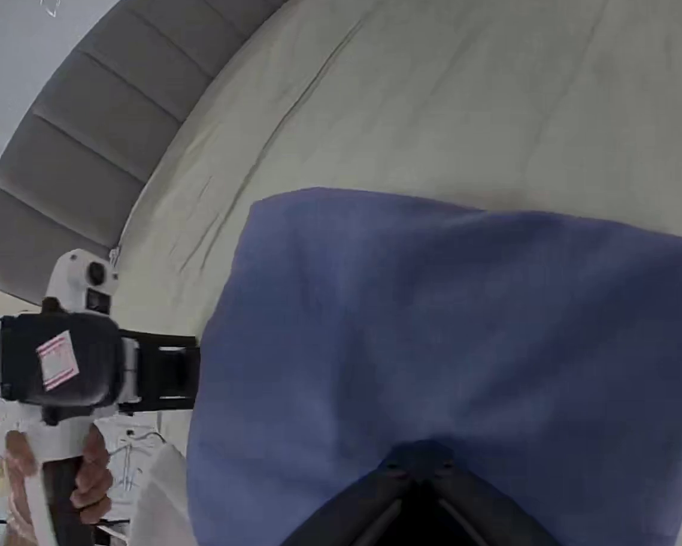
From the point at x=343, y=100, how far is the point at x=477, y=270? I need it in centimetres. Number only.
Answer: 21.4
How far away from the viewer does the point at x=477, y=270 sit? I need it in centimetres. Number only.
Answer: 12.5
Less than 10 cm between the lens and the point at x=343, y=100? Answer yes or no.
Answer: No.
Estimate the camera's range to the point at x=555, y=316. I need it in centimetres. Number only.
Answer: 10.3
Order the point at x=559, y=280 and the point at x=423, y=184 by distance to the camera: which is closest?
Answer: point at x=559, y=280
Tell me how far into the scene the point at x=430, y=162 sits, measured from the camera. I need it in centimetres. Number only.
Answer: 18.3
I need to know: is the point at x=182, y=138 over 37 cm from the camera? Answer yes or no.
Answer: Yes.
